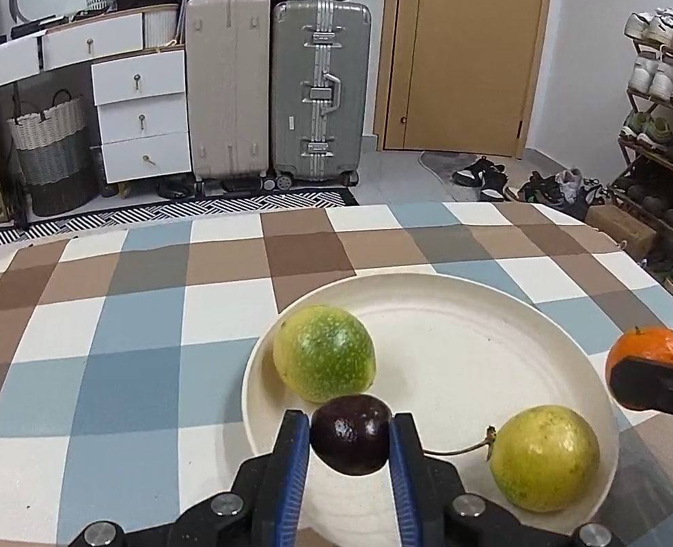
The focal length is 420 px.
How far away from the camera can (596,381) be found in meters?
0.206

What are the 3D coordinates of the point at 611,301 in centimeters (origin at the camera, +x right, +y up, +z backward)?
(25.3, -2.0, -32.7)

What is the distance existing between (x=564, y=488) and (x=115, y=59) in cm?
169.1

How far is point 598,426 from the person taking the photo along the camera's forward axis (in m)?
0.188

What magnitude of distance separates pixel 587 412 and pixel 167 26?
1623mm

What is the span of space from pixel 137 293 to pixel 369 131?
2.029 metres

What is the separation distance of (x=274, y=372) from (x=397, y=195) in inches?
59.92

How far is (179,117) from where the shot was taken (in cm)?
143.9

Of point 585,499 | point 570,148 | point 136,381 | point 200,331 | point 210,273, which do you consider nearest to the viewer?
point 585,499

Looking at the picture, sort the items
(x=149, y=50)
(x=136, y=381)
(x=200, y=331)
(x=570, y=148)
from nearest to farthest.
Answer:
1. (x=136, y=381)
2. (x=200, y=331)
3. (x=149, y=50)
4. (x=570, y=148)

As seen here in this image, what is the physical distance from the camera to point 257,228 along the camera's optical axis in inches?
15.54

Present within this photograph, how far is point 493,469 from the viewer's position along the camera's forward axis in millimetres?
163

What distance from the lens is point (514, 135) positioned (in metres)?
2.324

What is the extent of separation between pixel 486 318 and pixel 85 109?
1.853 meters

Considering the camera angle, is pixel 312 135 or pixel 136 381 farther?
pixel 312 135

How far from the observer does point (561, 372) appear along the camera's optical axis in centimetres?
22.9

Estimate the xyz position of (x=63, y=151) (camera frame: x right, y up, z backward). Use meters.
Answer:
(-1.110, 0.525, -1.405)

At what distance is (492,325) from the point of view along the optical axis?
26.8 cm

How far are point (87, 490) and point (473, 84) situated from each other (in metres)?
2.437

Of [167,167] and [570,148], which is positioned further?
[570,148]

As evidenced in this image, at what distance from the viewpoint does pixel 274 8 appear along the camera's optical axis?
4.478ft

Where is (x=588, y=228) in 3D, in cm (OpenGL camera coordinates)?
(31.6, 6.4, -46.1)

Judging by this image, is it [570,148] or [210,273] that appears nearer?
[210,273]
